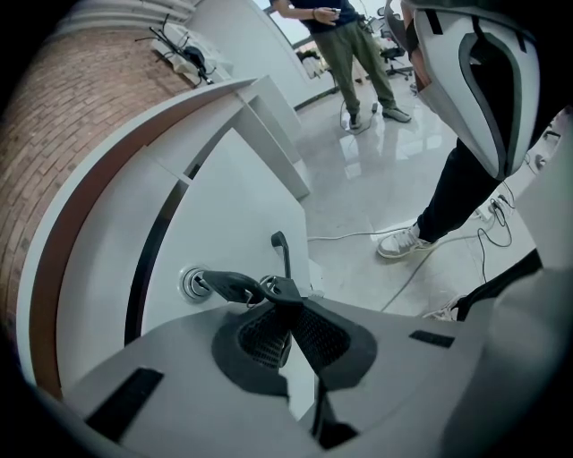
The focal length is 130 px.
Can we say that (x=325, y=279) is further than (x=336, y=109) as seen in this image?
No

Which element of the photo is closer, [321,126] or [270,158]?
[270,158]

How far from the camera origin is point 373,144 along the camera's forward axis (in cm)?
87.8

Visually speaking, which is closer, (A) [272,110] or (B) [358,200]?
(B) [358,200]

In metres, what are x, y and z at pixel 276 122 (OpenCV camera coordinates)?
(-0.074, -0.707, 0.776)

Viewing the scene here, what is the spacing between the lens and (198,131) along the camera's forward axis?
227 mm

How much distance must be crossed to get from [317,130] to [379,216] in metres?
1.284

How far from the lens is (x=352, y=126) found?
1.099 meters

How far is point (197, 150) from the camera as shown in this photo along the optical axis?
21.9 cm

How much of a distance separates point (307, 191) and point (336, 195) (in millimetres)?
199

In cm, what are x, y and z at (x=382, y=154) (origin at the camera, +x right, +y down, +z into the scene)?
(70.2, -53.9, 79.8)

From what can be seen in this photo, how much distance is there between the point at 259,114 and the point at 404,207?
40.19 inches

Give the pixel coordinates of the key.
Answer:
(220,284)

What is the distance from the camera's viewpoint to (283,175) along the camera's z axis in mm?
783

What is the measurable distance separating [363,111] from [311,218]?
5.232 feet

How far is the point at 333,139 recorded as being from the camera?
1117 mm

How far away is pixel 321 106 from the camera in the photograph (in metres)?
1.698

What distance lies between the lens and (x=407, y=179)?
636mm
